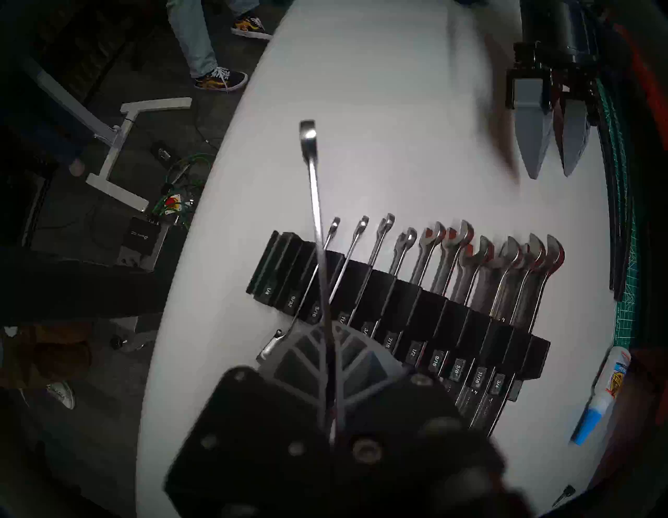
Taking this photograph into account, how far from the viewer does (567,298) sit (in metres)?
0.21

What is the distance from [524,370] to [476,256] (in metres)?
0.09

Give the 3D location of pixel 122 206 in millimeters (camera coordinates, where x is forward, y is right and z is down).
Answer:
(1118, -1015, -246)

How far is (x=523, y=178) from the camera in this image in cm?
22.2

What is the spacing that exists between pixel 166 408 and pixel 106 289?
1.056 ft

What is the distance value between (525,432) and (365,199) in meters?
0.26

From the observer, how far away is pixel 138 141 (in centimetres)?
116.8

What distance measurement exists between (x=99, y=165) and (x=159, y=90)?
0.53 meters

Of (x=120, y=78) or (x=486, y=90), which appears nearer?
(x=486, y=90)

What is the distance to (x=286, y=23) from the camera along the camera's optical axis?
9.57 inches

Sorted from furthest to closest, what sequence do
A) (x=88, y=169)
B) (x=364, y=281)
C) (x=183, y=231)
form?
(x=88, y=169) → (x=183, y=231) → (x=364, y=281)

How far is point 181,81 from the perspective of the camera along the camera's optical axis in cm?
122.1

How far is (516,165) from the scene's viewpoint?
224 millimetres

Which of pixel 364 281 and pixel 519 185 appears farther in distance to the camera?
pixel 519 185

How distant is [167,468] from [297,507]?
0.772 ft

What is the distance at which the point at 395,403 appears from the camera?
6.4cm

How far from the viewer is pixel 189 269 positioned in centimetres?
20.1

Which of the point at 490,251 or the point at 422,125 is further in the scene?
the point at 422,125

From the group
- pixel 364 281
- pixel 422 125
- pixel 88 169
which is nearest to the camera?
pixel 364 281

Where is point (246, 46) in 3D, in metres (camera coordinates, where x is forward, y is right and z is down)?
(1.256, -0.466, -1.187)

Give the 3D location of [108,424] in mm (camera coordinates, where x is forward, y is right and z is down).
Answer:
(976, -1088, 828)

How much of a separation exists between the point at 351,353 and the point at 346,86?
242 millimetres

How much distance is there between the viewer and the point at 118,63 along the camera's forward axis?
125.7 centimetres
